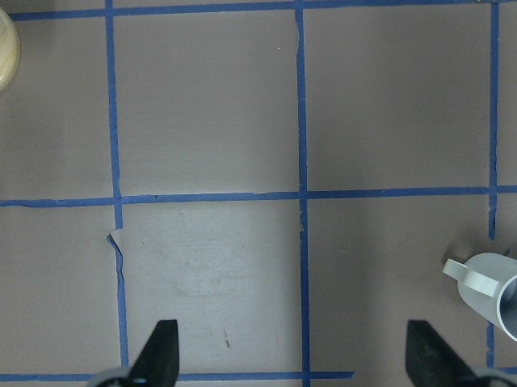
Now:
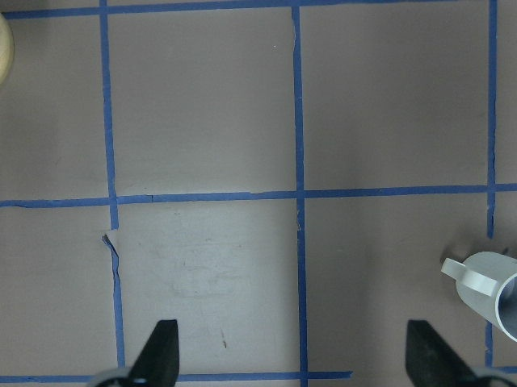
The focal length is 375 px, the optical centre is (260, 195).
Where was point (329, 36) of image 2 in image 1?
[332, 39]
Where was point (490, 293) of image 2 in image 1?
[492, 294]
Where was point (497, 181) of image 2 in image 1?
[498, 183]
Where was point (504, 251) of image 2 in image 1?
[505, 253]
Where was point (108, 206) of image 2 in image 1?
[113, 206]
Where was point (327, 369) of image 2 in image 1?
[329, 369]
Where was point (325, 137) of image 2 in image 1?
[328, 138]
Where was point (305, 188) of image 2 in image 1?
[308, 189]
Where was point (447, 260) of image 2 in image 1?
[448, 260]
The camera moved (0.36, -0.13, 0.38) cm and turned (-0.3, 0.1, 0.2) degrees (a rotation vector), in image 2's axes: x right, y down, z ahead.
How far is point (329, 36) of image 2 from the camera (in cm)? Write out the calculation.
Match in image 1: (332, 39)
Lens distortion: small
With the camera's turn undone = (332, 39) rotated by (0.3, -0.1, -0.2) degrees = (331, 36)
Disparity in x = 331 - 329 = 2 px, too small to triangulate
Depth: about 46.4 cm
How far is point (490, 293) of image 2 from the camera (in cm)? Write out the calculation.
Match in image 1: (492, 294)
Lens distortion: small
With the camera's turn undone = (492, 294) rotated by (0.3, -0.1, -0.2) degrees = (491, 291)
Disparity in y = 291 - 293 = -2 px, too small to triangulate
Depth: about 39.3 cm
